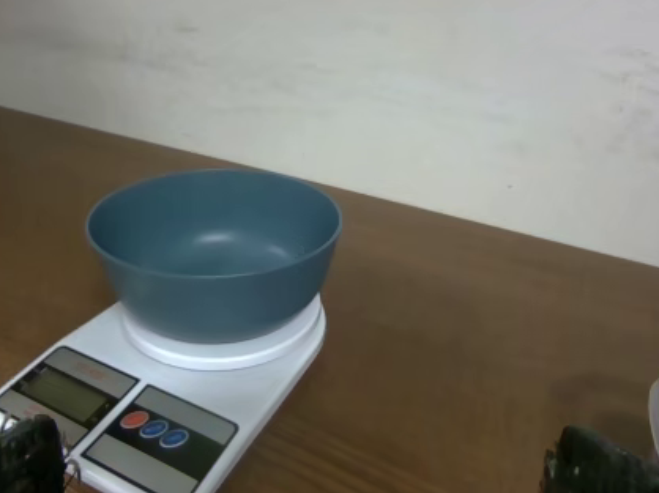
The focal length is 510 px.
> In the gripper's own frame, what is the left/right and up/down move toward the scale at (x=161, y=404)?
left: 0.091 m / down: 0.134 m
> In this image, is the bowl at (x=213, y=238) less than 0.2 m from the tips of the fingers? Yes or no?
no
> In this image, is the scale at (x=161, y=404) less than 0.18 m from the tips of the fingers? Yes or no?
no
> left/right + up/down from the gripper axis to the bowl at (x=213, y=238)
left: 0.084 m / down: 0.090 m
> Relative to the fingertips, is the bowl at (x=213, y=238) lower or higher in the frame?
higher
